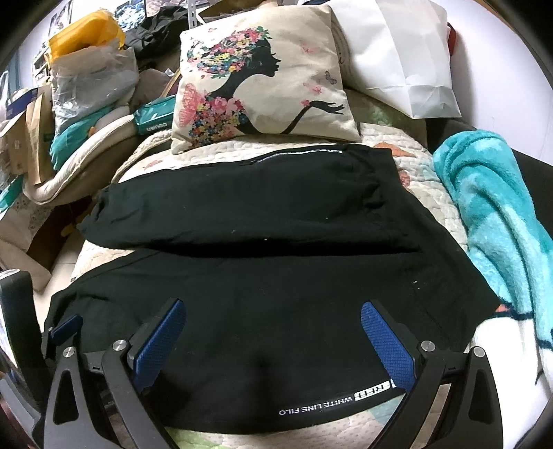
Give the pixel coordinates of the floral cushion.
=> (263, 79)
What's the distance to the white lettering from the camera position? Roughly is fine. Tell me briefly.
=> Its depth is about 0.12 m.
